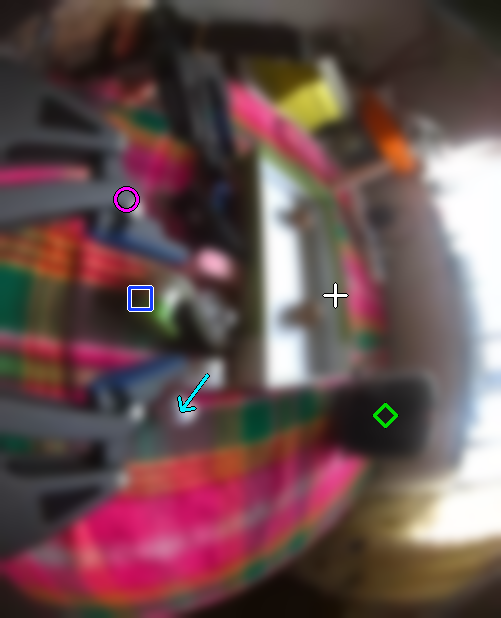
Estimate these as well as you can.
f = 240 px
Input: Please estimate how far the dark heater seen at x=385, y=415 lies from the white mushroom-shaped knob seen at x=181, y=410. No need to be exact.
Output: 246 millimetres
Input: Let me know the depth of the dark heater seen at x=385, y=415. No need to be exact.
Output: 230 millimetres
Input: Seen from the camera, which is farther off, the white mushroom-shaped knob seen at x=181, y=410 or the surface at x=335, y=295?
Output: the surface at x=335, y=295
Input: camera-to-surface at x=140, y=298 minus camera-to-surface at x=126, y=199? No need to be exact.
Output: 76 millimetres
